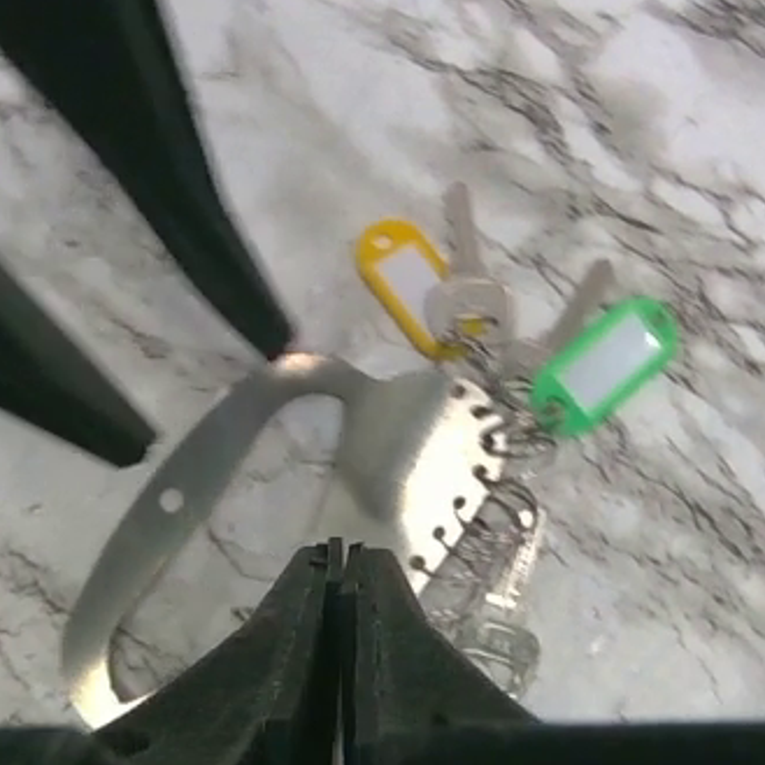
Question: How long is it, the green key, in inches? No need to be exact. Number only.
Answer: 2

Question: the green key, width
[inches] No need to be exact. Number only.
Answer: 1

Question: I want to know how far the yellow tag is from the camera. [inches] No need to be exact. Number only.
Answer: 11

